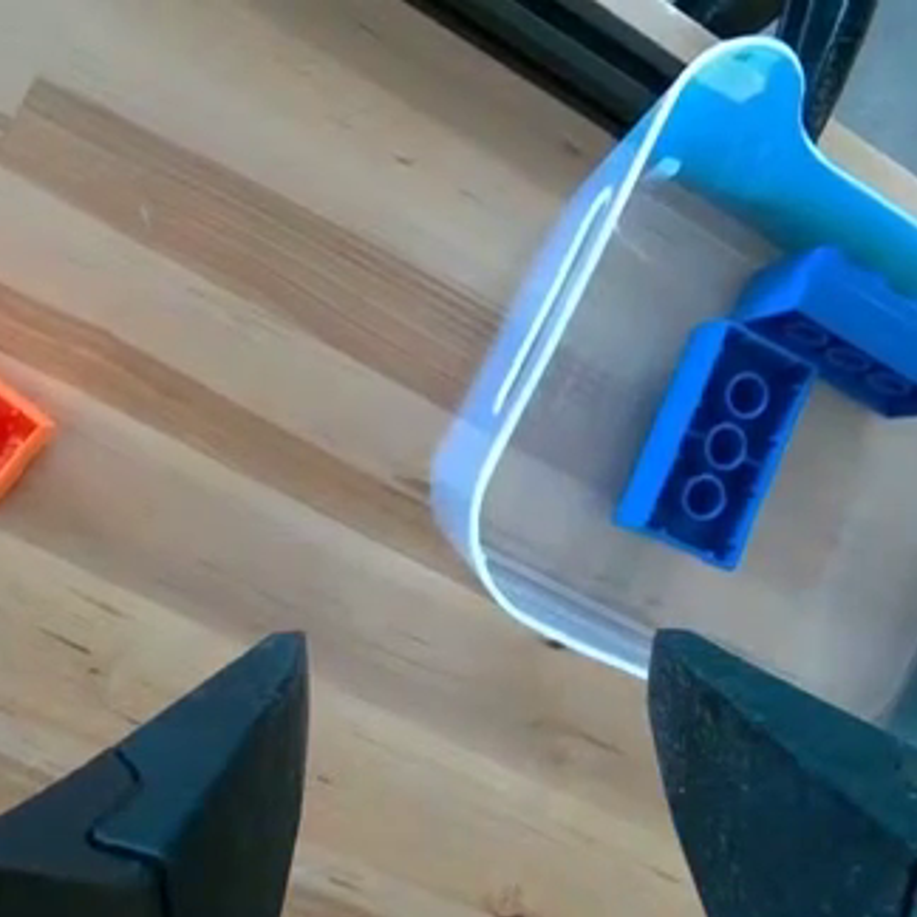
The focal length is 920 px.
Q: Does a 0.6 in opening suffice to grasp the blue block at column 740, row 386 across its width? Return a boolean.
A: false
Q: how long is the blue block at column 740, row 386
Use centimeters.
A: I'd put the blue block at column 740, row 386 at 6.4 cm.
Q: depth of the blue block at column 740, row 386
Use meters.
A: Looks like 0.269 m.
